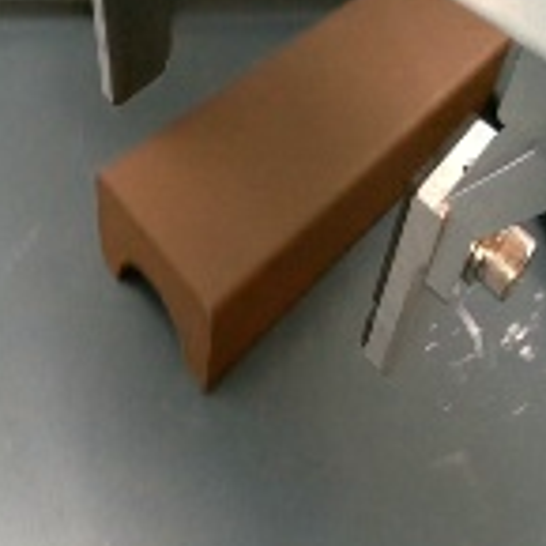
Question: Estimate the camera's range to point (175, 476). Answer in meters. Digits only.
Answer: 0.149

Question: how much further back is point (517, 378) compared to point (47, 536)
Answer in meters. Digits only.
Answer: 0.048

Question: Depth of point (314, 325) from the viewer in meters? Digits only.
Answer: 0.181

